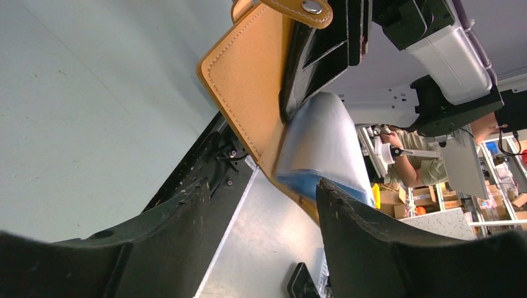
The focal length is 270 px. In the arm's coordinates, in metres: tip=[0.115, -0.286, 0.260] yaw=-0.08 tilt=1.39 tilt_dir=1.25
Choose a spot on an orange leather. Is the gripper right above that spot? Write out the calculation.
Orange leather: at (240, 67)
Going straight down, the gripper lands at: (80, 222)
Gap right in the picture ≈ -0.033 m (measured in the arm's xy plane; from this camera angle, the point appears right of the landing spot)
Gap up in the picture ≈ 0.052 m
Picture right, in the arm's axes = (cos(yaw), sin(yaw)) = (cos(-0.08), sin(-0.08)) = (0.997, -0.080)
Picture up, in the arm's axes = (-sin(yaw), cos(yaw)) = (0.080, 0.997)
Move = gap right · picture right + gap up · picture up = -0.033 · (0.997, -0.080) + 0.052 · (0.080, 0.997) = (-0.029, 0.054) m
New position = tip + move = (0.115, -0.286) + (-0.029, 0.054) = (0.086, -0.232) m
Distance to move = √((-0.029)² + 0.054²) = 0.061 m
Lined up (within 0.02 m)? 0.061 ≥ 0.02, so no
